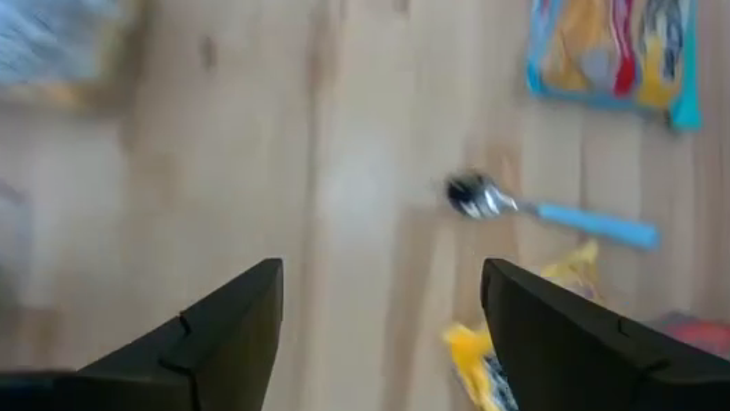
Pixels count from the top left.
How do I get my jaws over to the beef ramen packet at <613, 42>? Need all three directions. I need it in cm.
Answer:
right by 15.6, up by 5.2, forward by 19.7
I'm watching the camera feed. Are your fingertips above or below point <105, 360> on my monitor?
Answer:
above
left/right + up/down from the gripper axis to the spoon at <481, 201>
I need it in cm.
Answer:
right by 7.8, down by 4.7
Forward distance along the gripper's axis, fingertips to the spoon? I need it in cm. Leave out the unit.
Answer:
17.9
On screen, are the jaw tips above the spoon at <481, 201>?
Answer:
no
